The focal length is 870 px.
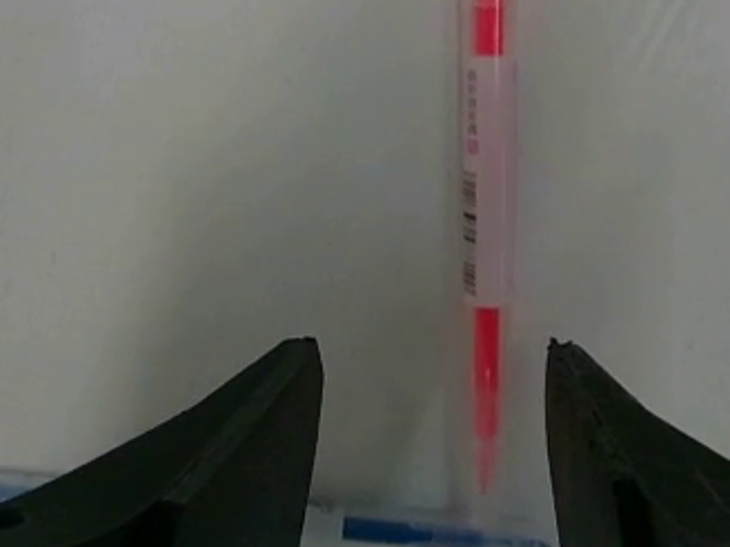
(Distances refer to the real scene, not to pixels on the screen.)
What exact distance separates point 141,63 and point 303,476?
82 mm

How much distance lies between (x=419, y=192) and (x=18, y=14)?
8.0 cm

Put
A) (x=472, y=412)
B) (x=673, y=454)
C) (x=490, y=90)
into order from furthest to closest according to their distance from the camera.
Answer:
(x=472, y=412) → (x=490, y=90) → (x=673, y=454)

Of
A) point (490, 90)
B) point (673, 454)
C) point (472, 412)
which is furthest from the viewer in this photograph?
point (472, 412)

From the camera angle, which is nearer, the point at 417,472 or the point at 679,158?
the point at 679,158

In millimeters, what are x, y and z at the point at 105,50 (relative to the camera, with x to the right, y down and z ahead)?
(-47, -41, 166)

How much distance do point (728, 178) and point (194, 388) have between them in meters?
0.117

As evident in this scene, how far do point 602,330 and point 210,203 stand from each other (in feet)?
0.272

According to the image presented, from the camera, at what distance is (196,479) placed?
90mm

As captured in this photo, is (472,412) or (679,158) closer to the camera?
(679,158)

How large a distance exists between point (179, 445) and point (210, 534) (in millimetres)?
12

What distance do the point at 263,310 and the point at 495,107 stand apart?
0.062 metres

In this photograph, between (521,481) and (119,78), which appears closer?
(119,78)

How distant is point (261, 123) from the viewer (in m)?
0.168

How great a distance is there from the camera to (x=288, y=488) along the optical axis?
130mm

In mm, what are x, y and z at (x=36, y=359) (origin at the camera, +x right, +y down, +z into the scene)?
(-67, 18, 188)

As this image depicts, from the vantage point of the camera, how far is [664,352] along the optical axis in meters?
0.178

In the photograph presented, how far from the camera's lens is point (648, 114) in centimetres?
16.1

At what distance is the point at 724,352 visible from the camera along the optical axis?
17.7 cm

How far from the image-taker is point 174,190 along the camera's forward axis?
0.570 ft

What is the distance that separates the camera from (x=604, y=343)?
178 mm

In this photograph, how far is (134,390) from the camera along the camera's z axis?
0.620ft

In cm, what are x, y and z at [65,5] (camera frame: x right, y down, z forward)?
(-5.4, -4.9, 16.3)
